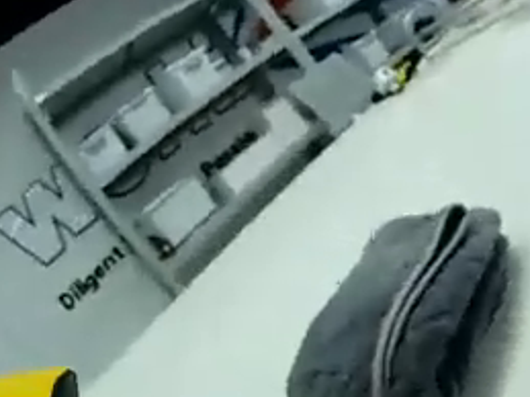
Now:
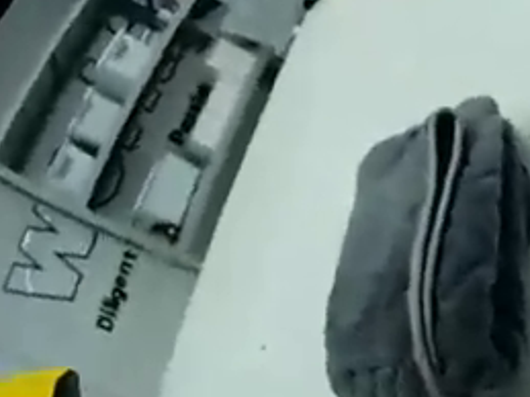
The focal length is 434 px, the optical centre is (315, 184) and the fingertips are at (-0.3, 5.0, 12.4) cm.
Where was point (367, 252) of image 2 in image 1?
[360, 290]
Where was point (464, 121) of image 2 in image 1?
[470, 219]
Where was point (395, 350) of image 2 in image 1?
[358, 359]
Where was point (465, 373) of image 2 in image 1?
[408, 390]
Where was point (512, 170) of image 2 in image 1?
[494, 270]
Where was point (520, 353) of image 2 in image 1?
[454, 395]
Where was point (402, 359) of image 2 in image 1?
[360, 367]
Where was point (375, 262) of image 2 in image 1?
[363, 298]
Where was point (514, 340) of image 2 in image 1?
[451, 386]
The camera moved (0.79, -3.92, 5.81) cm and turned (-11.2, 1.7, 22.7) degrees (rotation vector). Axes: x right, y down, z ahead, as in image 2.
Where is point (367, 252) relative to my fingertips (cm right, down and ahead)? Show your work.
In image 1: (360, 290)
Lens distortion: small
Without the rotation = (360, 290) rotated by (11.2, -1.7, -22.7) degrees = (366, 183)
Parallax in y = 183 - 252 = -69 px
Pixels from centre = 183 - 184 = -1 px
Depth = (focal length · move down - pixels from centre · move ahead) / parallax = (434 · (-3.92) - (-1) · 5.81) / (-69) = (-1701.28 - (-5.81)) / (-69) = -1695.47 / (-69) = 24.6 cm
Right of the camera = (x - centre x) · depth / focal length = (367 - 315) · 24.6 / 434 = 2.9 cm
Down from the camera = (y - centre y) · depth / focal length = (252 - 184) · 24.6 / 434 = 3.9 cm
From the fingertips = (right, down, depth) - fingertips = (2.9, 3.9, 24.6) - (-0.3, 5.0, 12.4) = (3.2, -1.1, 12.2) cm
Between the fingers? no
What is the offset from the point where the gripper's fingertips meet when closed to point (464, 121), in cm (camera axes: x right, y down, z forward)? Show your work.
In image 1: (470, 219)
Lens distortion: small
Without the rotation = (470, 219) rotated by (11.2, -1.7, -22.7) degrees = (443, 75)
Parallax in y = 75 - 121 = -46 px
Pixels from centre = 75 - 184 = -109 px
Depth = (focal length · move down - pixels from centre · move ahead) / parallax = (434 · (-3.92) - (-109) · 5.81) / (-46) = (-1701.28 - (-633.29)) / (-46) = -1067.99 / (-46) = 23.2 cm
Right of the camera ≈ 8.4 cm
Down from the camera ≈ -3.5 cm
From the fingertips = (right, down, depth) - fingertips = (8.4, -3.5, 23.2) - (-0.3, 5.0, 12.4) = (8.7, -8.5, 10.8) cm
Between the fingers? no
